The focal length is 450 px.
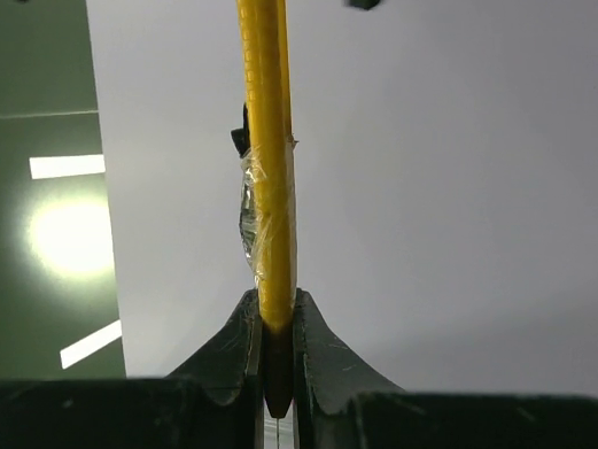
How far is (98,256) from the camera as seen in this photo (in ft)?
4.017

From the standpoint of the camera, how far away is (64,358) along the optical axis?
1.315 metres

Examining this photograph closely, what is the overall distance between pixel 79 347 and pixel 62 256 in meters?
0.282

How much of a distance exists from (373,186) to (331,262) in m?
0.138

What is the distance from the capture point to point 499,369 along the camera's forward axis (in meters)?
0.658

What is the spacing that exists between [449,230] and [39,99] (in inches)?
44.37

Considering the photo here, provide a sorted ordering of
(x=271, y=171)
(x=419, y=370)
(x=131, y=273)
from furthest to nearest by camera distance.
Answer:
(x=131, y=273) → (x=419, y=370) → (x=271, y=171)

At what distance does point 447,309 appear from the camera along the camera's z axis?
66.7 cm

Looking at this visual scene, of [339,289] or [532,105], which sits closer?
[532,105]

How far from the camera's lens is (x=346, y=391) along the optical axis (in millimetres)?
33

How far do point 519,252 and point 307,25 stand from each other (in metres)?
0.434

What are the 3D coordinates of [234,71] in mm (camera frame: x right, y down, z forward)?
(-101, -237, 702)

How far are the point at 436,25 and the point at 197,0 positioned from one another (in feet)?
1.187

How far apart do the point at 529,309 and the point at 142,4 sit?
2.486ft

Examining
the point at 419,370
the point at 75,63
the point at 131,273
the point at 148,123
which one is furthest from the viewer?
the point at 75,63

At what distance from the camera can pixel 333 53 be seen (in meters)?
0.650

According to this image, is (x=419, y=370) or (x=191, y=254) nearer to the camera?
(x=419, y=370)

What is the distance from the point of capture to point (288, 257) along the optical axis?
0.357 ft

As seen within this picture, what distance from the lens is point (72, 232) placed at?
123.5 cm

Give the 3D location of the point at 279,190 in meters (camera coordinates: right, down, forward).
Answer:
(-0.005, -0.008, 0.103)

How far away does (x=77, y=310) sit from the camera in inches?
50.14

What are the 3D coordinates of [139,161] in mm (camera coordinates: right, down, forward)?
(-287, -113, 797)

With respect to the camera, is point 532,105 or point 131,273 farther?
point 131,273
